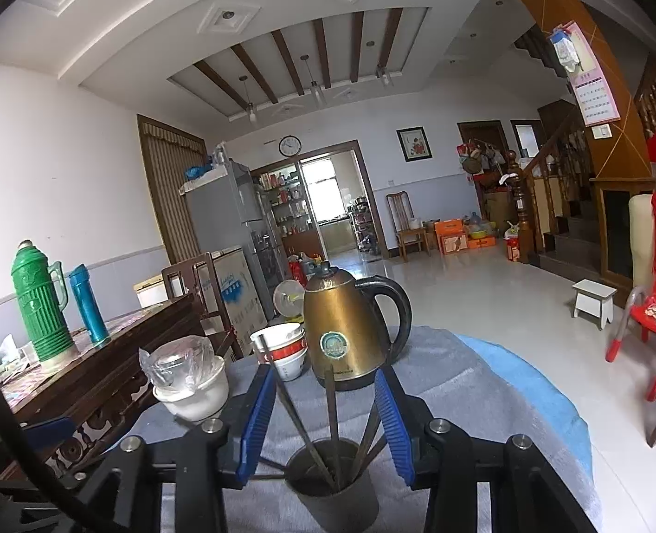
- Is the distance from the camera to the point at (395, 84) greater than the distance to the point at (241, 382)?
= Yep
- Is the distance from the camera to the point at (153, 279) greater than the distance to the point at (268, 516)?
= Yep
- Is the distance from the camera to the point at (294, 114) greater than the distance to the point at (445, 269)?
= Yep
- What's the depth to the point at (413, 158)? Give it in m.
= 4.43
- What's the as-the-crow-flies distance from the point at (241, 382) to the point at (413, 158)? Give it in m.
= 4.65
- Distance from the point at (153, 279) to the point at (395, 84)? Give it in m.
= 4.30
